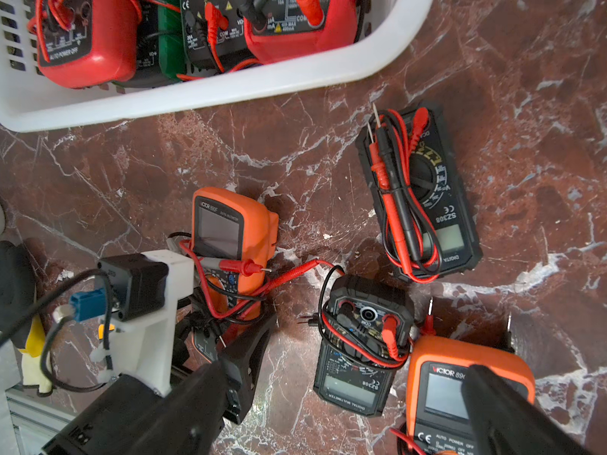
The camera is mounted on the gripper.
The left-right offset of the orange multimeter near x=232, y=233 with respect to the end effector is 9.2 cm to the left.
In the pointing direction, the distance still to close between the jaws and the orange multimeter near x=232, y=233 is 12.5 cm.
